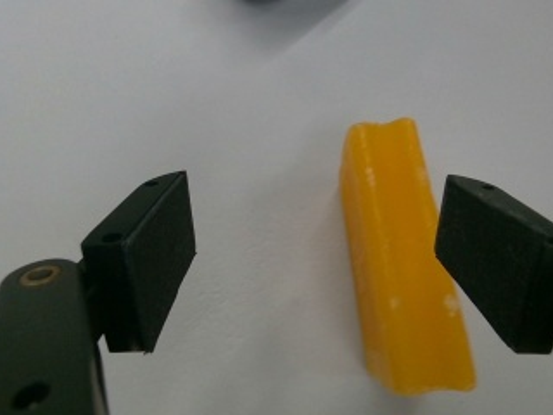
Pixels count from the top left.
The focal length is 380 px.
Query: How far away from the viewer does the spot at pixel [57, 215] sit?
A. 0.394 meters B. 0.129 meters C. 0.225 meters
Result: C
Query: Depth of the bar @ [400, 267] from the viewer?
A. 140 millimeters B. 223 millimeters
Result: A
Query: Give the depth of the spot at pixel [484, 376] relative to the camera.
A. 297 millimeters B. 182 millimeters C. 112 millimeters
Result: B
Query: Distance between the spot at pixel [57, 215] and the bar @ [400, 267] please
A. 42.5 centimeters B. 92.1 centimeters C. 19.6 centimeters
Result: C
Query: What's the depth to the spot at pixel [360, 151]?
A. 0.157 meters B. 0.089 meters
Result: A
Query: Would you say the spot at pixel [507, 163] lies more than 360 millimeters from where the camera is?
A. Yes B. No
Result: B
